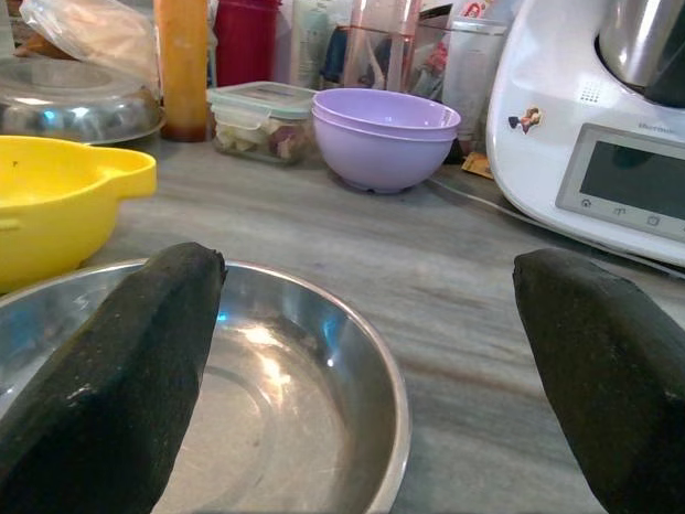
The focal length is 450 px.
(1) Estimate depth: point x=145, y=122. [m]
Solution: about 0.424 m
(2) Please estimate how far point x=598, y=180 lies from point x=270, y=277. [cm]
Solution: about 30.5 cm
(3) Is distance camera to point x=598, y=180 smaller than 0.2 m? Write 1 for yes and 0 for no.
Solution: 0
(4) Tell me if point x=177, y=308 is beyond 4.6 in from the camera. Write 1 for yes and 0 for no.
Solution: 0
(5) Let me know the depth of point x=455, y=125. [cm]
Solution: about 40.2 cm
